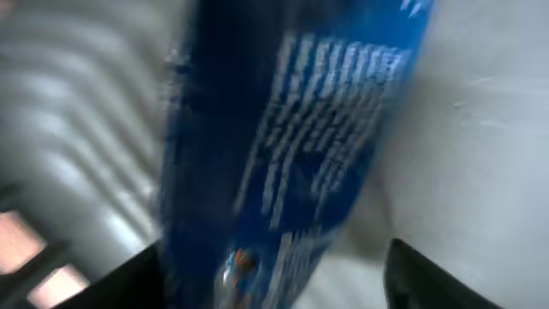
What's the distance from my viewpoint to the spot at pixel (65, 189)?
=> About 17.2cm.
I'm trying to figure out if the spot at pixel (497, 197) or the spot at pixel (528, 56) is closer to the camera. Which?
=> The spot at pixel (528, 56).
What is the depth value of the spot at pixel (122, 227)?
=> About 17.8cm.
